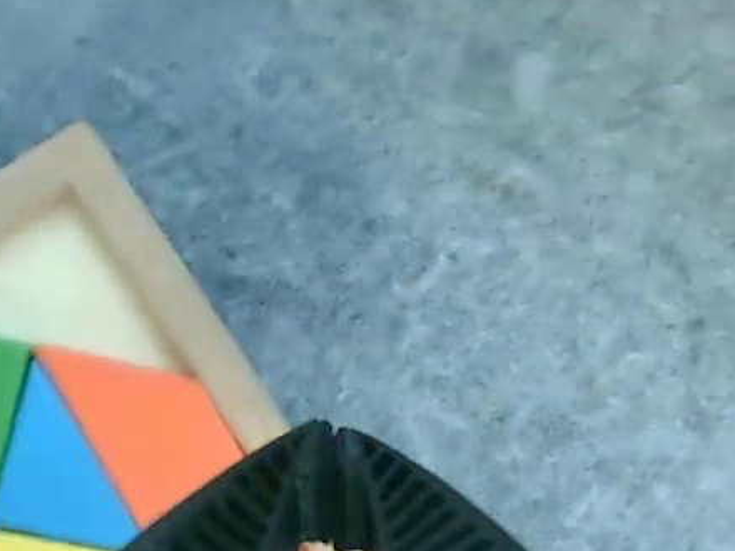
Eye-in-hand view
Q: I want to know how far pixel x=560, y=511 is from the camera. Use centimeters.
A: About 16.6 cm
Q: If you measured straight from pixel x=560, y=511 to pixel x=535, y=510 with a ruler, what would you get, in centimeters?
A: About 0.6 cm
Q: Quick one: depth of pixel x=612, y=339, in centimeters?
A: About 17.1 cm
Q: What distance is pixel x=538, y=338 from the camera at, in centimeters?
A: About 17.1 cm
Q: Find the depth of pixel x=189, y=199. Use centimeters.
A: About 17.1 cm
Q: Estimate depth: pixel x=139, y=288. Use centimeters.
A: About 16.4 cm
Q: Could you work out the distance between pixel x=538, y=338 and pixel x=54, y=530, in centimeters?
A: About 11.0 cm
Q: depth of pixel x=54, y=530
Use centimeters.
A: About 15.2 cm
